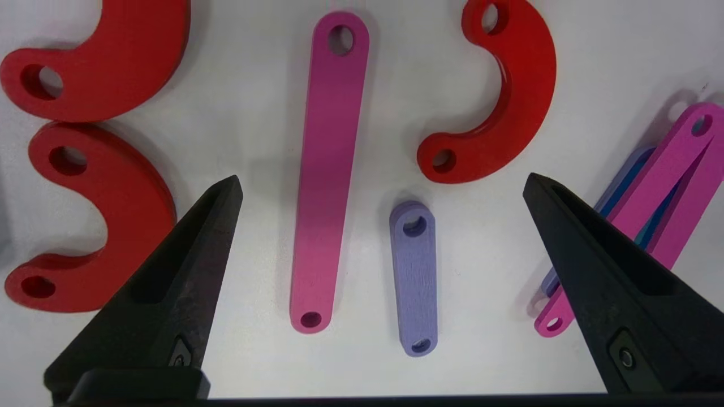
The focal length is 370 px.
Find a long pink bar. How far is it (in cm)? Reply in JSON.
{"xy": [337, 69], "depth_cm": 11.7}
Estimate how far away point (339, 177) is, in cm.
13.3
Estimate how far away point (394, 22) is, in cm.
12.0
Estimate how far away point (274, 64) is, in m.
0.118
